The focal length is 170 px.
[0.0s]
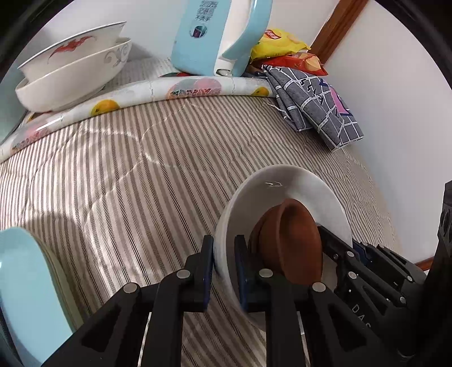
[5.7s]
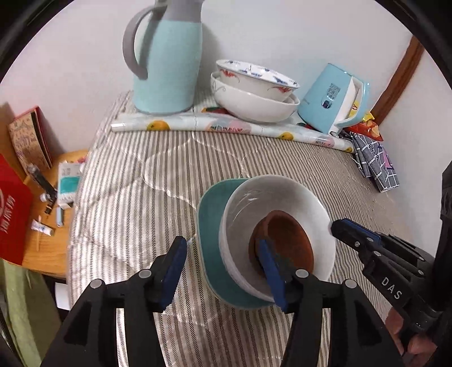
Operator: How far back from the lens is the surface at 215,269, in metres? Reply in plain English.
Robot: Depth: 0.139 m.
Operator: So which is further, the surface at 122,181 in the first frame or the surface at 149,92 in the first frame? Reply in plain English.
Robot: The surface at 149,92 in the first frame sits farther back.
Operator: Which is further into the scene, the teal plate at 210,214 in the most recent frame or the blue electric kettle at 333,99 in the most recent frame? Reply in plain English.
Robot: The blue electric kettle sits farther back.
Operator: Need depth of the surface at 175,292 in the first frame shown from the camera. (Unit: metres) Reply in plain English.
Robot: The camera is 0.064 m from the surface at 175,292 in the first frame shown.
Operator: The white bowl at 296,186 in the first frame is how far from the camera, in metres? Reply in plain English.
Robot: 0.137 m, roughly.
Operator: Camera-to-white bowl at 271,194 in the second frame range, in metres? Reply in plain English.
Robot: Approximately 0.171 m.
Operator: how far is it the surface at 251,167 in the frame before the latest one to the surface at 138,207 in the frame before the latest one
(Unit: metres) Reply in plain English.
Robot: Looks like 0.128 m.
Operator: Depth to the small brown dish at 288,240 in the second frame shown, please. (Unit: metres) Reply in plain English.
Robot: That's 0.156 m.
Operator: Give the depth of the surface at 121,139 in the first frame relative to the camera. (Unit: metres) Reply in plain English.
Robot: About 0.159 m from the camera.
